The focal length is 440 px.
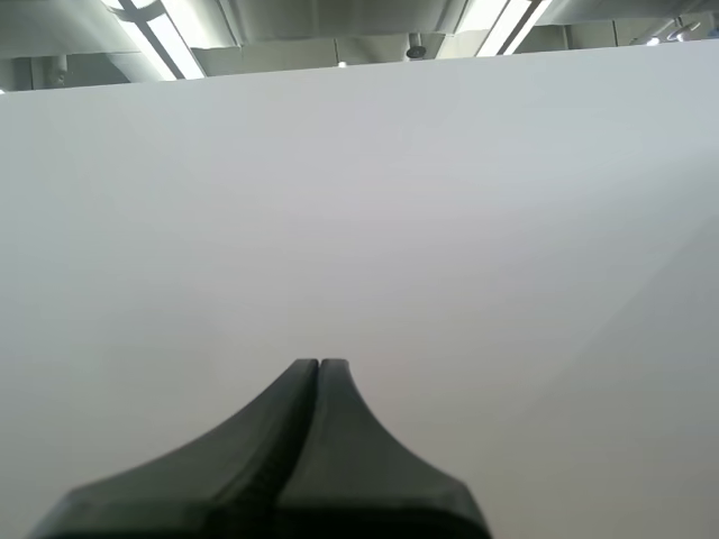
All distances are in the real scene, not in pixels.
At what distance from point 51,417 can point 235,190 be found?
0.383m

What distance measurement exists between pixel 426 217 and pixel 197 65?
2085 millimetres

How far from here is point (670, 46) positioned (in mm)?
611

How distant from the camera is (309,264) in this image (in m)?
0.591

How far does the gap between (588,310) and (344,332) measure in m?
0.346

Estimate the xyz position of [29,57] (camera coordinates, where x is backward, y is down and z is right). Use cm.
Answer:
(-239.9, -116.8, -186.9)

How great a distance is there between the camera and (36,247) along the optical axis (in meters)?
0.570

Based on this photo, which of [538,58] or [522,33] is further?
[522,33]

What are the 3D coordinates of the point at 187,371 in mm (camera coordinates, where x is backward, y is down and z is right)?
(-580, 137, -241)

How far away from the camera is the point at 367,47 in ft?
7.519

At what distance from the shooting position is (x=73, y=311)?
571mm

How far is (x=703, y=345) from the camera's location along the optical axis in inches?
24.79

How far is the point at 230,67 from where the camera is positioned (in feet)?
7.784

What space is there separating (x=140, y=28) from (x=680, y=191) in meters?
2.101

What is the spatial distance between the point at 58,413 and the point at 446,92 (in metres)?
0.665

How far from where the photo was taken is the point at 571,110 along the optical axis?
23.91 inches

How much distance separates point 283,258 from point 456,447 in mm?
352

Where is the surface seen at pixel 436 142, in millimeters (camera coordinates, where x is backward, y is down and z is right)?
(-590, -171, 93)

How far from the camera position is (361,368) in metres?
0.596
